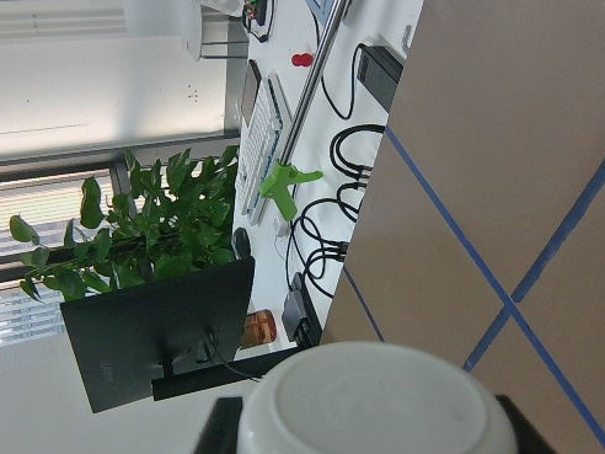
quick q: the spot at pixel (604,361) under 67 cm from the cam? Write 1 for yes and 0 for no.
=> 1
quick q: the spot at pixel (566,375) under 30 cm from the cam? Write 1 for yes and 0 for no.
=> 0
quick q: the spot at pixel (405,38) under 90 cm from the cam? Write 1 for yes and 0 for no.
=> 1
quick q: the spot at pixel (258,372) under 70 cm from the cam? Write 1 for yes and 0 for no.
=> 0
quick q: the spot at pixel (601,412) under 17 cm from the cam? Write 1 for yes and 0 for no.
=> 0
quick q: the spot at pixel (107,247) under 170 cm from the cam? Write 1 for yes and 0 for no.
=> 0
